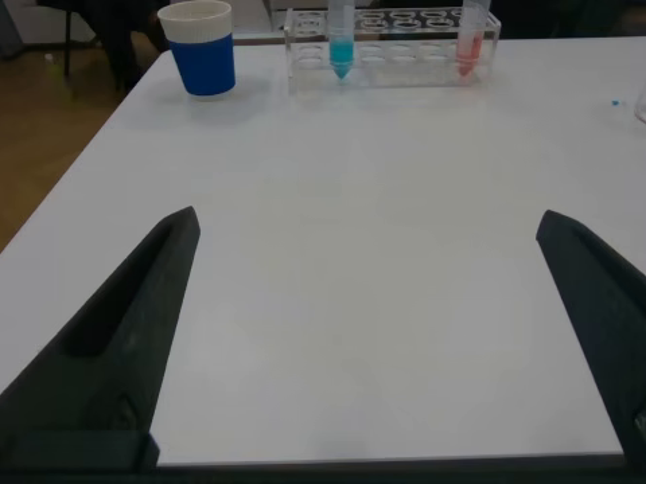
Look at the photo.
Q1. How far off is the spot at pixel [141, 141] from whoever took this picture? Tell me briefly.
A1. Around 443 millimeters.

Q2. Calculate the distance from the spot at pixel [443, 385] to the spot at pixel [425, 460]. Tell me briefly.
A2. Best guess: 43 millimeters.

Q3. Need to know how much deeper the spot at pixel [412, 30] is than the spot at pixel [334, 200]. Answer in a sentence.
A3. Depth difference is 129 millimeters.

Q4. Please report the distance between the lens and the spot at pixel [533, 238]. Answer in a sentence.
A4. I'd estimate 320 millimeters.

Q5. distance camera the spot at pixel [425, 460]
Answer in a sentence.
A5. The depth is 212 millimeters.

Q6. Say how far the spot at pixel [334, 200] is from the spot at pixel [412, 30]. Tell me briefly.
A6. Looks like 261 millimeters.

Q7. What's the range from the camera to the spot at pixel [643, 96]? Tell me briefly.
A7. 432 millimeters, roughly.

